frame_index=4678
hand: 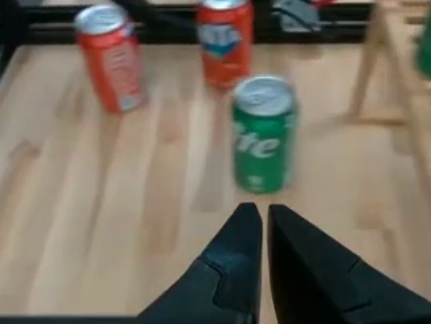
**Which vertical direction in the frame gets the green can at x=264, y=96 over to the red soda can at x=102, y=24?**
Up

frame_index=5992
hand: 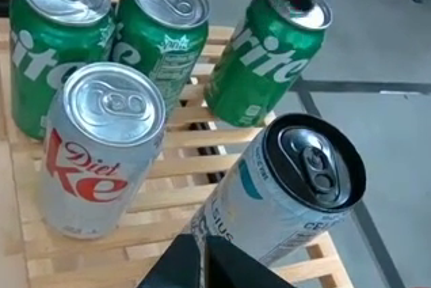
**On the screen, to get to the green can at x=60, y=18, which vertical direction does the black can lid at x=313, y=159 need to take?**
Up

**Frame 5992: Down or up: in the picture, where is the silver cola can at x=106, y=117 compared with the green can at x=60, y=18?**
Down

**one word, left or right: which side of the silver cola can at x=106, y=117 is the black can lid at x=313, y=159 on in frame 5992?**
Right

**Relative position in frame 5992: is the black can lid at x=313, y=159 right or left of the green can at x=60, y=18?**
Right

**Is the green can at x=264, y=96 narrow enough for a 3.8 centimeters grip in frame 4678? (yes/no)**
No

